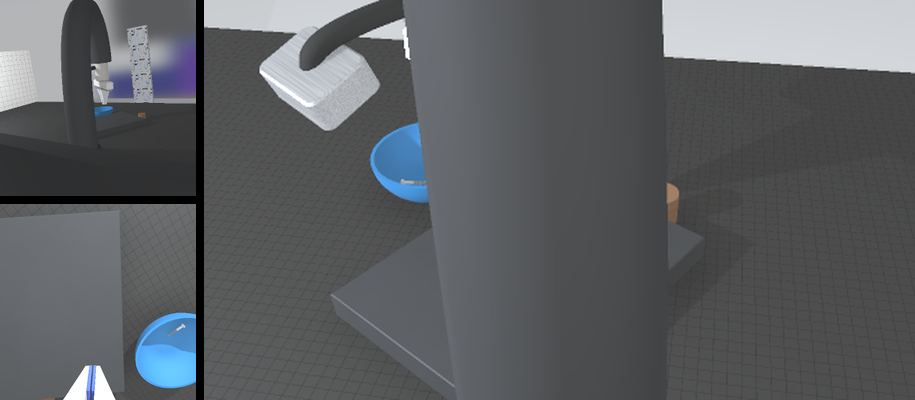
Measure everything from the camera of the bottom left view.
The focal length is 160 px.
**Question:** From this vantage point, how far off is the box near (48, 302) (mm)? Use a full sentence.
**Answer:** The box near (48, 302) appears at a camera distance of 169 millimeters.

**Question:** How far apart are the box near (48, 302) and the bowl near (178, 350) in real space, point to point (mm)? Use a full sentence.
**Answer:** The distance from the box near (48, 302) to the bowl near (178, 350) is 180 millimeters.

**Question:** Say which is nearer to the lens: the point at (38, 260) or the point at (176, 388). Use a full sentence.
**Answer:** Of the point at (38, 260) and the point at (176, 388), the one in front from the camera's view is the point at (38, 260).

**Question:** camera to the point at (70, 240) distance pls
Give it in mm. Use a full sentence.
**Answer:** The distance between the lens and the point at (70, 240) is 147 millimeters.

